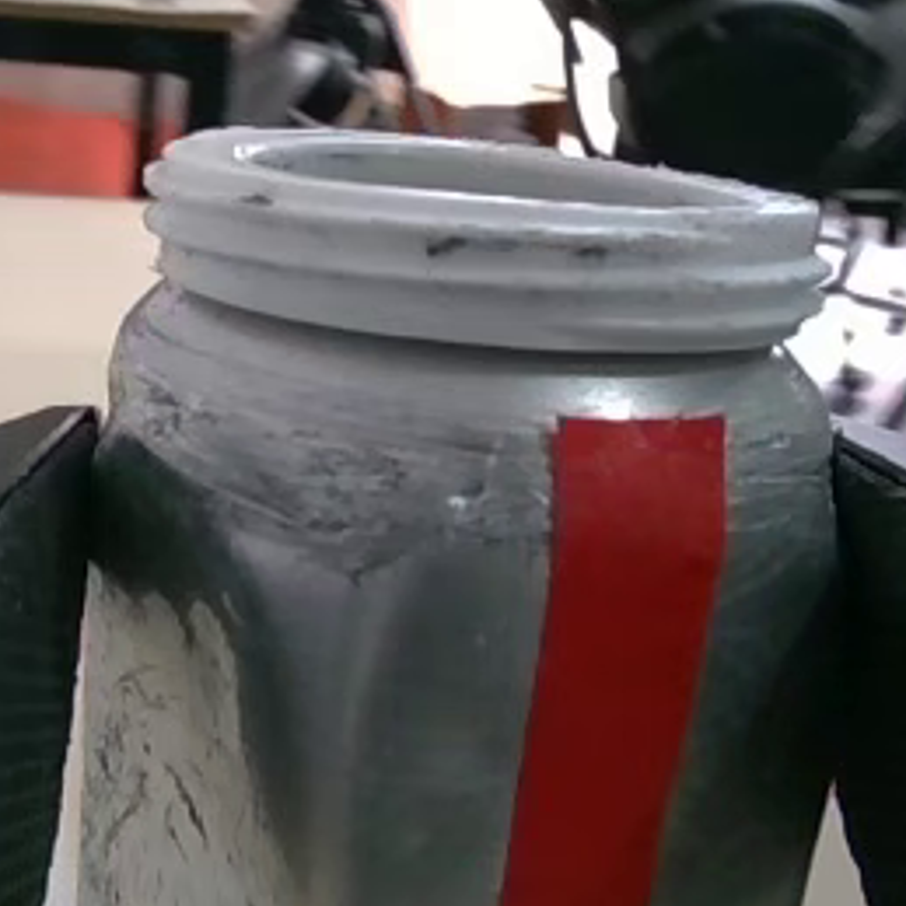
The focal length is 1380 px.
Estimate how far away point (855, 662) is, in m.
0.08
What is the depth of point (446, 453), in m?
0.07
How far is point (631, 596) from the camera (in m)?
0.07
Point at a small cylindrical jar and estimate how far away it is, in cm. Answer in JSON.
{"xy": [463, 676], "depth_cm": 7.4}
